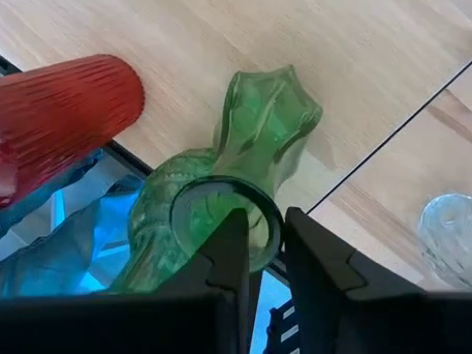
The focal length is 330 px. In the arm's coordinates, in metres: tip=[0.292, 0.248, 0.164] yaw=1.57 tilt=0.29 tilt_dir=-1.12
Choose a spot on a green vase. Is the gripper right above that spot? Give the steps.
Green vase: at (272, 112)
Where the gripper would land: (271, 222)
Gap right in the image ≈ -0.009 m
Gap up in the image ≈ 0.021 m
Image right, in the arm's axes = (cos(yaw), sin(yaw)) = (cos(1.57), sin(1.57)) = (0.001, 1.000)
Image up, in the arm's axes = (-sin(yaw), cos(yaw)) = (-1.000, 0.001)
Move = gap right × image right + gap up × image up = -0.009 × (0.001, 1.000) + 0.021 × (-1.000, 0.001) = (-0.021, -0.009) m
Goal = tip + move = (0.292, 0.248) + (-0.021, -0.009) = (0.271, 0.239) m
Distance to move = √((-0.021)² + (-0.009)²) = 0.023 m
Lined up (within 0.02 m)? 0.023 ≥ 0.02, so no
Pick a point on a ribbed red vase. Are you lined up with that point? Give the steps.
Ribbed red vase: at (3, 130)
Where the gripper would land: (271, 222)
Gap right in the image ≈ -0.106 m
Gap up in the image ≈ 0.019 m
Image right, in the arm's axes = (cos(yaw), sin(yaw)) = (cos(1.57), sin(1.57)) = (0.001, 1.000)
Image up, in the arm's axes = (-sin(yaw), cos(yaw)) = (-1.000, 0.001)
Move = gap right × image right + gap up × image up = -0.106 × (0.001, 1.000) + 0.019 × (-1.000, 0.001) = (-0.019, -0.106) m
Goal = tip + move = (0.292, 0.248) + (-0.019, -0.106) = (0.273, 0.142) m
Distance to move = √((-0.019)² + (-0.106)²) = 0.108 m
Lined up (within 0.02 m)? 0.108 ≥ 0.02, so no
